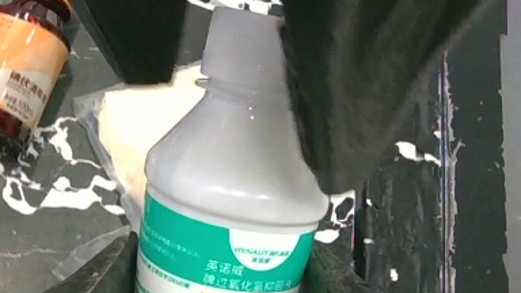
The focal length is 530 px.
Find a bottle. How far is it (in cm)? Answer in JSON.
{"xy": [238, 204], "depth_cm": 11.1}
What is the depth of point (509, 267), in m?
0.384
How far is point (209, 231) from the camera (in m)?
0.113
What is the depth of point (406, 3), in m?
0.079
